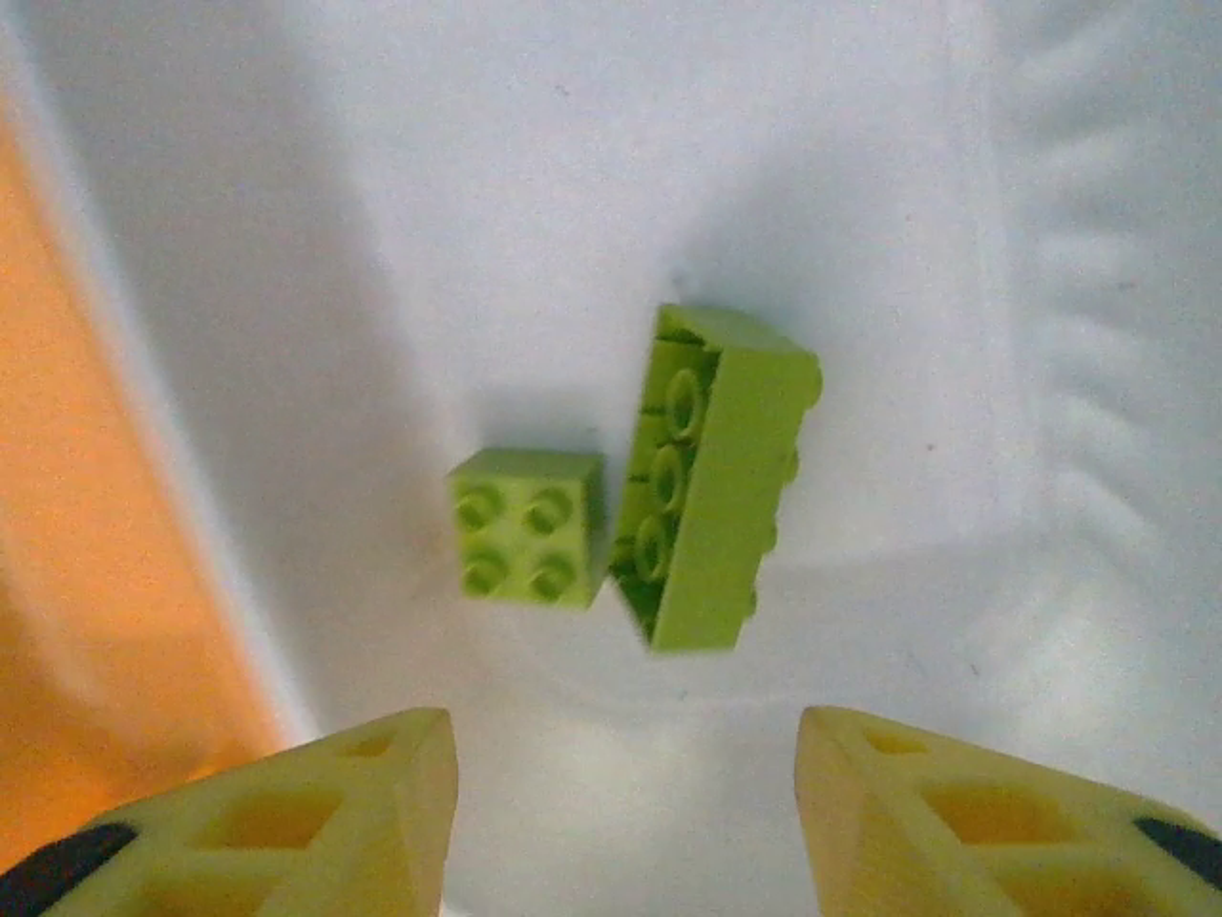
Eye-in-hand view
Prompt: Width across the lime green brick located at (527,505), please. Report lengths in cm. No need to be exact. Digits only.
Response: 3

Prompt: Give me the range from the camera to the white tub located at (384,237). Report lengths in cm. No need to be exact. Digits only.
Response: 17

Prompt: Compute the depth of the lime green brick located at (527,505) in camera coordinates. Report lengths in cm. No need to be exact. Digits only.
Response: 16

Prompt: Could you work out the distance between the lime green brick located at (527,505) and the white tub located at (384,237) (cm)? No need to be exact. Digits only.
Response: 7

